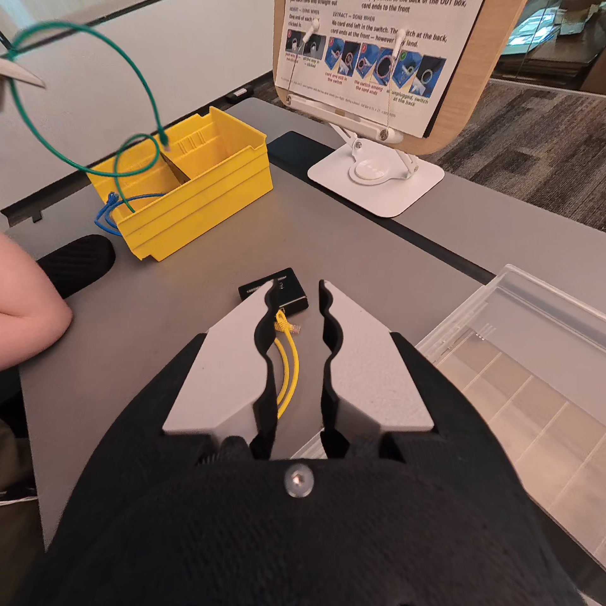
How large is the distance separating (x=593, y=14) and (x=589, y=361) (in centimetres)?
323.7

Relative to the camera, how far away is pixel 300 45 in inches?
14.41

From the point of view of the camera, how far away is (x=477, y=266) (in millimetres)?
358

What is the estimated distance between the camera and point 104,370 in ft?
1.203

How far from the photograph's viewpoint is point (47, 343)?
0.385m

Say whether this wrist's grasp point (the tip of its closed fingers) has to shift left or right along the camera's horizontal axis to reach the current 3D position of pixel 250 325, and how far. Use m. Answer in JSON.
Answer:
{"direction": "left", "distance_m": 0.019}

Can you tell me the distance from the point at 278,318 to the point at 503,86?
2795mm

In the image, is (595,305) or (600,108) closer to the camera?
(595,305)

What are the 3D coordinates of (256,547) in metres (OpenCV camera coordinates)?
(-0.008, 0.040, 0.042)

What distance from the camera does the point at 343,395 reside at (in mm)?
72

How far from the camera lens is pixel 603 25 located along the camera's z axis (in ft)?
5.836

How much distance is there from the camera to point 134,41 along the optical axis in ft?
6.675

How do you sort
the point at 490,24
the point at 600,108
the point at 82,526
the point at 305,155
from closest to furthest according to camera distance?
the point at 82,526
the point at 490,24
the point at 305,155
the point at 600,108

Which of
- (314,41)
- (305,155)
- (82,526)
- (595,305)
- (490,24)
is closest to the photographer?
(82,526)

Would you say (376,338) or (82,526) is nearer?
(82,526)

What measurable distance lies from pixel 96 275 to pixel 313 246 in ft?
1.307

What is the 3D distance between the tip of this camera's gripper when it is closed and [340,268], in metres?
0.250

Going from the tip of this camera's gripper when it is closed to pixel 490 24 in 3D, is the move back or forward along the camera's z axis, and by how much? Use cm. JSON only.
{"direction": "forward", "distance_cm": 7.0}

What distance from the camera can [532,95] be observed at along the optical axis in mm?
1811

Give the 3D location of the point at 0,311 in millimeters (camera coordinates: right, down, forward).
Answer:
(-410, 11, 344)

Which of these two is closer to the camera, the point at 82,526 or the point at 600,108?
the point at 82,526

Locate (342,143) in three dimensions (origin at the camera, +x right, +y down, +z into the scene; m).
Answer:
(0.089, -0.357, 0.570)

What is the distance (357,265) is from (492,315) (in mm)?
182

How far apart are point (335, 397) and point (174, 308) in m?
0.398

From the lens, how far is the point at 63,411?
0.344 m

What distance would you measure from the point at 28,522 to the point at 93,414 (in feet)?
0.391

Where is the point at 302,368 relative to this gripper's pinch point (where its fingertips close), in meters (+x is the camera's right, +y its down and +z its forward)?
(0.001, 0.095, 0.170)
